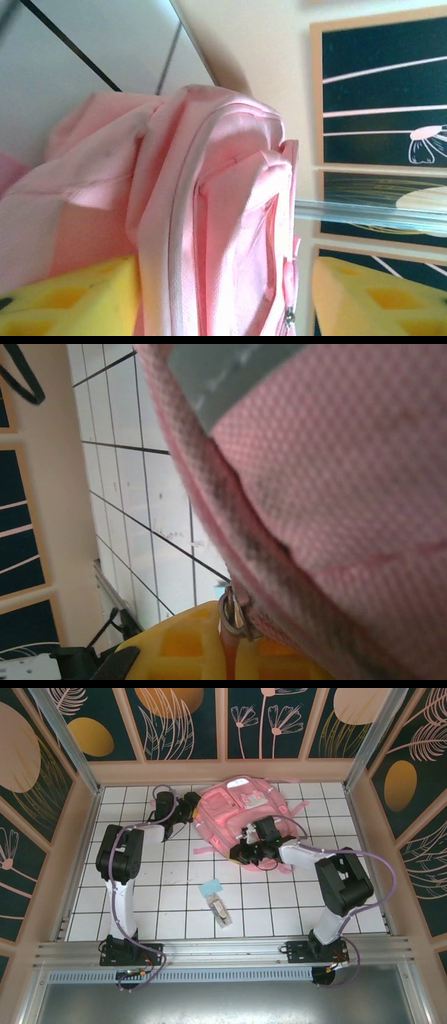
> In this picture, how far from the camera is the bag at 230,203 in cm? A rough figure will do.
approximately 9 centimetres
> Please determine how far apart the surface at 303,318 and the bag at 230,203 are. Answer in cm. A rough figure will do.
approximately 73 centimetres
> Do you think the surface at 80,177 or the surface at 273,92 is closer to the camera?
the surface at 80,177
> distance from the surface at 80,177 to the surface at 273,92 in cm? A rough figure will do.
approximately 29 centimetres
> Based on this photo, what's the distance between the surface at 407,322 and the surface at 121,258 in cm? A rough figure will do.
approximately 8 centimetres
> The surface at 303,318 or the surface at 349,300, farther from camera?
the surface at 303,318
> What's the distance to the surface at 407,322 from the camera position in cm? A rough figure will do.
approximately 6 centimetres
